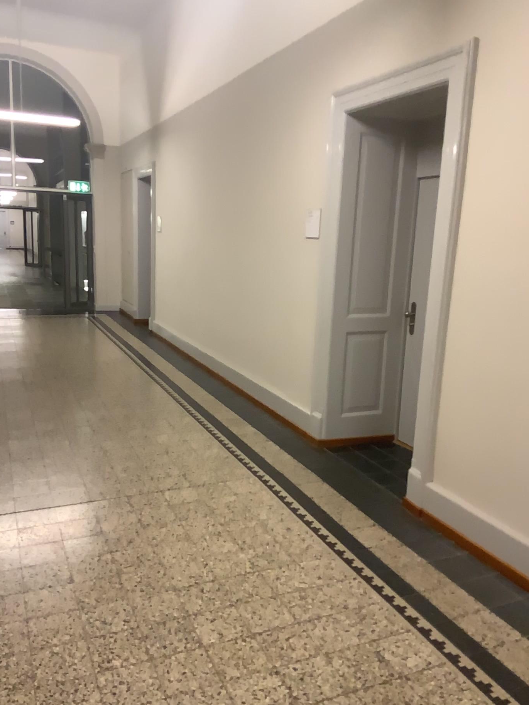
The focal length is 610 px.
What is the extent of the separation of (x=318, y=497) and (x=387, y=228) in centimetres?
201

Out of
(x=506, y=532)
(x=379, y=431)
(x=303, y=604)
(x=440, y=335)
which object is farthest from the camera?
(x=379, y=431)

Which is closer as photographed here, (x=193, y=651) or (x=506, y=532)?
(x=193, y=651)

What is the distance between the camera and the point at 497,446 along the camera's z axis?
9.76ft

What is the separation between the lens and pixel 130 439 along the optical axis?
4457 millimetres

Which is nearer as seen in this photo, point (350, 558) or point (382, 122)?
point (350, 558)

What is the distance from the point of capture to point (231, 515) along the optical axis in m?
3.38

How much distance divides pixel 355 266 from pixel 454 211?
49.7 inches

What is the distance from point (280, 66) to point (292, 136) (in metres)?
0.65

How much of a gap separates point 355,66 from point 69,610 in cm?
355

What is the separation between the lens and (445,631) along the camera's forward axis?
2.46 metres

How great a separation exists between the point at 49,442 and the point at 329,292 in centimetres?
225

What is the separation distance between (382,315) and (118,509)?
7.64 feet

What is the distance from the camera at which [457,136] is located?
3.08 metres

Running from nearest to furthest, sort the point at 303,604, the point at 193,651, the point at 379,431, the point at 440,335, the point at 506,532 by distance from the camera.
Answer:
the point at 193,651
the point at 303,604
the point at 506,532
the point at 440,335
the point at 379,431

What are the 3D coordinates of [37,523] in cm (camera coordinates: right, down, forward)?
(-117, 89, 318)

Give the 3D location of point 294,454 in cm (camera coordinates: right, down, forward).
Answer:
(22, 72, 432)

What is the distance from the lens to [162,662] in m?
2.22

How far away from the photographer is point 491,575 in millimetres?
2834

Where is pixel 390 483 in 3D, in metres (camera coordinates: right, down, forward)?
(0.80, 0.83, 3.89)

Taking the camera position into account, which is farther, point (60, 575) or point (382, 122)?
point (382, 122)

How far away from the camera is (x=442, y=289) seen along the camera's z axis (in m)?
3.27

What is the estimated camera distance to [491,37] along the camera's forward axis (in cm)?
287
